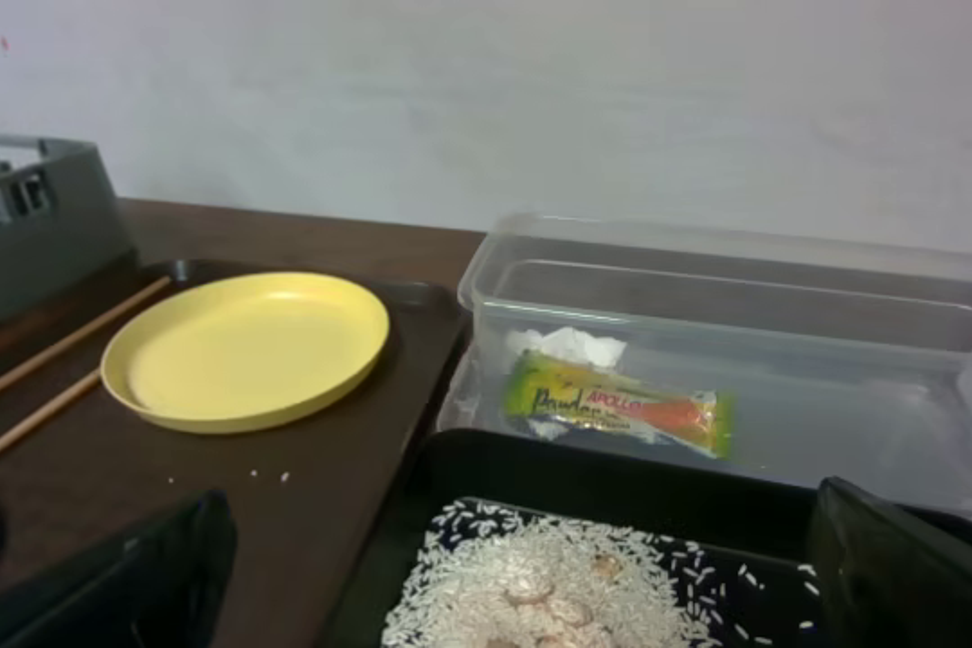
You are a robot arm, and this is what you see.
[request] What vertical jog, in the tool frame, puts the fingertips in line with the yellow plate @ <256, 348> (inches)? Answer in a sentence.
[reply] You'd move 4.8 inches down.
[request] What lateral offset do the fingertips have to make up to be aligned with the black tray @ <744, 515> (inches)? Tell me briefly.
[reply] 4.3 inches to the right, approximately.
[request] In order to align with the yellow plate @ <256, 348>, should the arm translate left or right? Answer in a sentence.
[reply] It's left for the yellow plate.
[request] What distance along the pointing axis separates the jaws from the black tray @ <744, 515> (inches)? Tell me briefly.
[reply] Looks like 5.6 inches.
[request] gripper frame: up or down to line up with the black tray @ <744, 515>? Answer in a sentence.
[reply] It's down.
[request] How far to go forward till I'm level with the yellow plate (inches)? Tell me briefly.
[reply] Around 11.9 inches to go.
